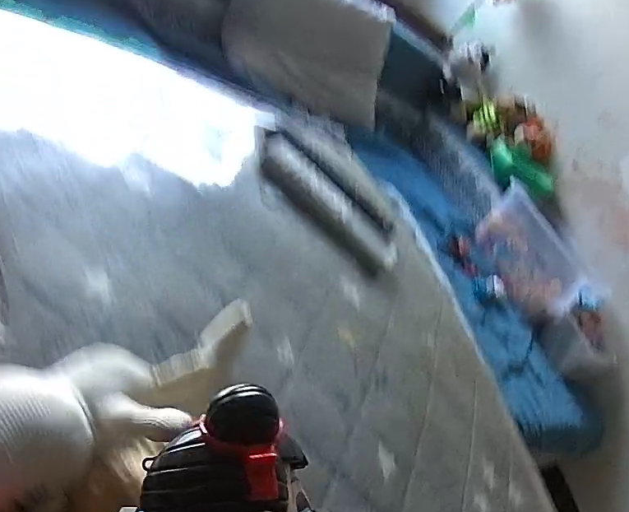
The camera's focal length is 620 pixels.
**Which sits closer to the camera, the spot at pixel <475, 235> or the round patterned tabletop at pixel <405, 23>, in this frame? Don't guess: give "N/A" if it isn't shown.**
N/A

**From this vantage point, how far off is the grey quilted table cover at pixel <386, 392>? Give it in centimetres. Don't guess: give "N/A" if it isn't shown.**
43.9 cm

